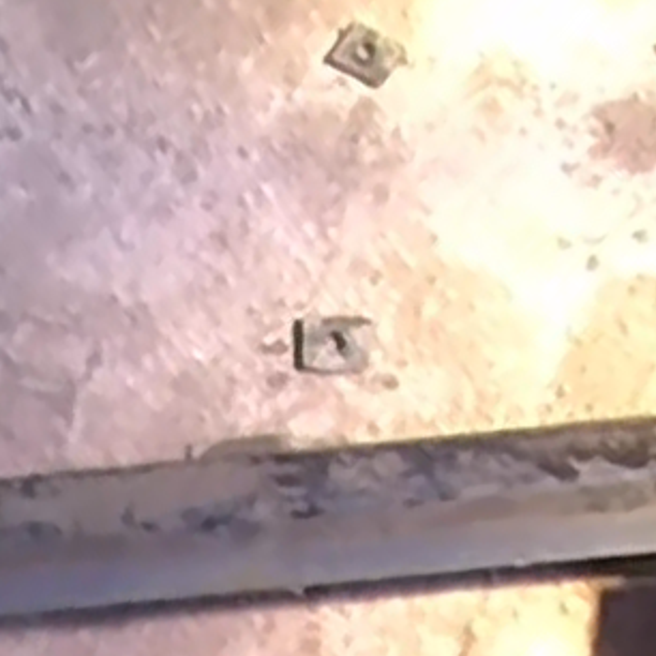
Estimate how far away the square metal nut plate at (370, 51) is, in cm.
81.5
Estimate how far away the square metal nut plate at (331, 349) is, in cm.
73.4
